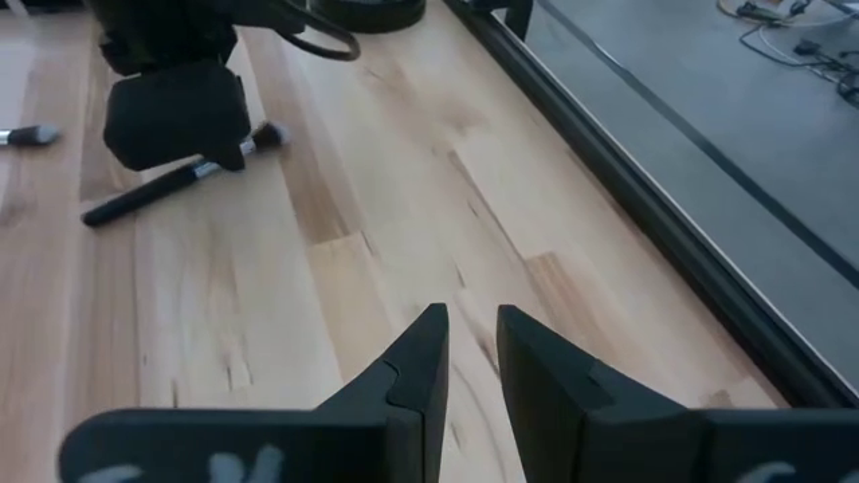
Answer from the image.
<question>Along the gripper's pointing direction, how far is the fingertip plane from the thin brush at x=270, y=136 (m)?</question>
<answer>0.248 m</answer>
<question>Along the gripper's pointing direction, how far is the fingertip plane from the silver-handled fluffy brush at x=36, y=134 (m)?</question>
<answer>0.222 m</answer>
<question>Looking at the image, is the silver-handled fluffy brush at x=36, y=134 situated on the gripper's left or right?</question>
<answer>left</answer>
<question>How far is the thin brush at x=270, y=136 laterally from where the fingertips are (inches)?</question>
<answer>left 5.3 in</answer>
